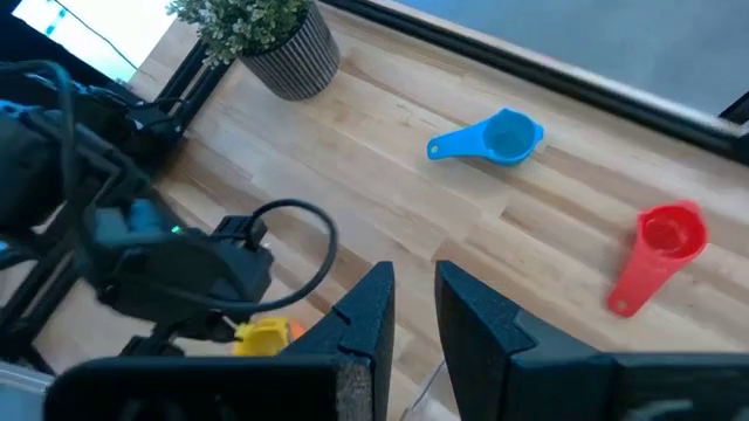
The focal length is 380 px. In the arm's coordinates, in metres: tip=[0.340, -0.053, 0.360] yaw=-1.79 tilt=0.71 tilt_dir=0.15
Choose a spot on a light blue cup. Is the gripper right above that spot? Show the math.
Light blue cup: pixel (500, 139)
Going straight down, the gripper lands at: (483, 313)
Gap right in the picture ≈ 0.037 m
Gap up in the picture ≈ 0.211 m
Picture right, in the arm's axes = (cos(yaw), sin(yaw)) = (cos(-1.79), sin(-1.79)) = (-0.217, -0.976)
Picture up, in the arm's axes = (-sin(yaw), cos(yaw)) = (0.976, -0.217)
Move = gap right × picture right + gap up × picture up = 0.037 × (-0.217, -0.976) + 0.211 × (0.976, -0.217) = (0.198, -0.082) m
Goal = tip + move = (0.340, -0.053) + (0.198, -0.082) = (0.538, -0.135) m
Distance to move = √(0.198² + (-0.082)²) = 0.214 m
Lined up (within 0.02 m)? 0.214 ≥ 0.02, so no
